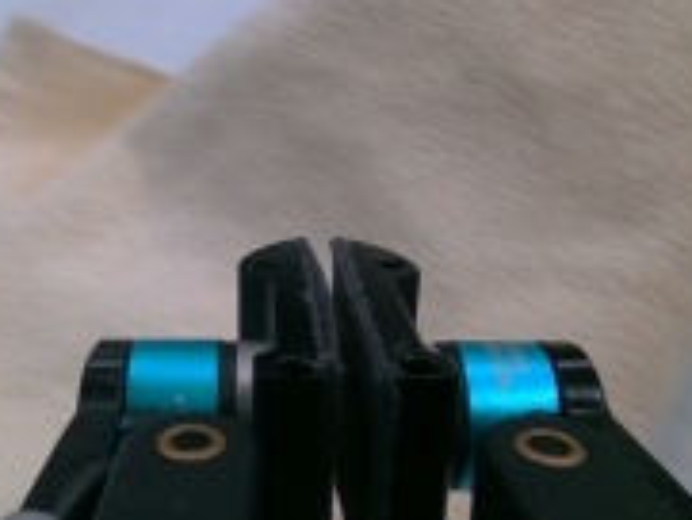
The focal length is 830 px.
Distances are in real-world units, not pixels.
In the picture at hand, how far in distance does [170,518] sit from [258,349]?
0.028 m

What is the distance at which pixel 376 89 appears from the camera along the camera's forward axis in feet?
0.747

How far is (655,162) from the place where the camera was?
21.1cm

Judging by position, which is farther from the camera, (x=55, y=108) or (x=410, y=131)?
(x=55, y=108)

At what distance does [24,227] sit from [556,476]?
21.7 centimetres

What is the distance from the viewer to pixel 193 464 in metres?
0.068

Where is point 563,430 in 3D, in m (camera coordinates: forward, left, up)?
(0.077, -0.019, -0.015)

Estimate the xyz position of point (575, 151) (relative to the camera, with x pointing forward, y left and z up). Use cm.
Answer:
(21.4, -5.6, 2.7)

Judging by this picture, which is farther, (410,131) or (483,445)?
(410,131)

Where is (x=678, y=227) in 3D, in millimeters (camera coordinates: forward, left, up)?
(208, -78, 8)

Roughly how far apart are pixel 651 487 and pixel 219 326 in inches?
7.12

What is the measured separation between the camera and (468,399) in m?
0.083

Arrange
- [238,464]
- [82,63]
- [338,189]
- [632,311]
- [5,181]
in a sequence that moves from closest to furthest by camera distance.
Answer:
1. [238,464]
2. [632,311]
3. [338,189]
4. [5,181]
5. [82,63]

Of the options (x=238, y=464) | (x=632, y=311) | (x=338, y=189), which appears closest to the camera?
(x=238, y=464)

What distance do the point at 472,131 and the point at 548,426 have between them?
0.150m

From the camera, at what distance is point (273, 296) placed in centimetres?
10.1

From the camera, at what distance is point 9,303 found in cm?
23.6

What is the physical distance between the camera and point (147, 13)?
1.332ft

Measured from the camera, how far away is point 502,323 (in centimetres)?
21.0

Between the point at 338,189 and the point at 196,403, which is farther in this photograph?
the point at 338,189

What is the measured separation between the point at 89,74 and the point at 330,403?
0.276m

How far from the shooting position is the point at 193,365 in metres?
0.085
